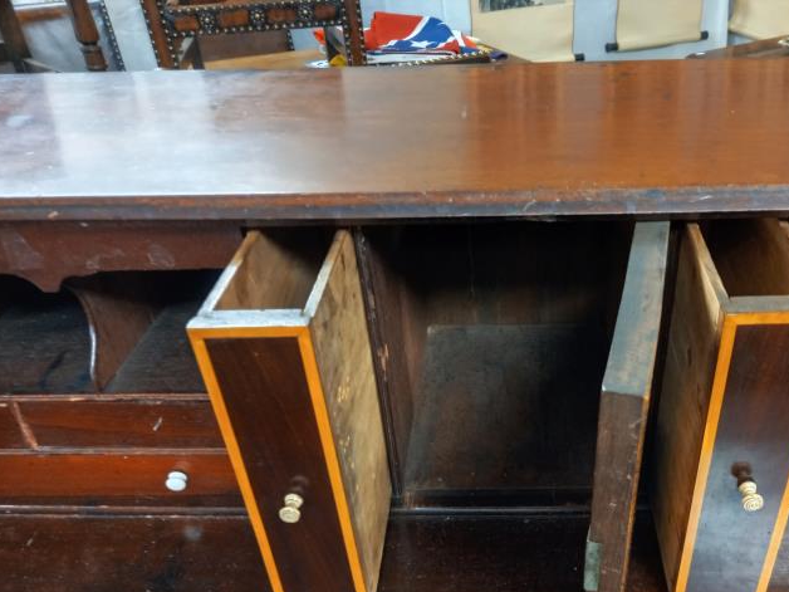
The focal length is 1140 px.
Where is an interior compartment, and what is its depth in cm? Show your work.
Pixel: (493, 353)
Endpoints: (480, 504), (505, 223)
Size in the image = sqrt((505 - 480)^2 + (504 - 223)^2) = 282 px
Actual size ≈ 25.6 cm
Depth = focal length * actual size / size in the image = 1140 * 25.6 / 282 = 103.5 cm
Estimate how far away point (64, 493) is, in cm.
91.5
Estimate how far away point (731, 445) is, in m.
0.754
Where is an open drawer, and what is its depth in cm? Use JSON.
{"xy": [739, 407], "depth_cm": 73.7}
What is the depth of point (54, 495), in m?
0.917
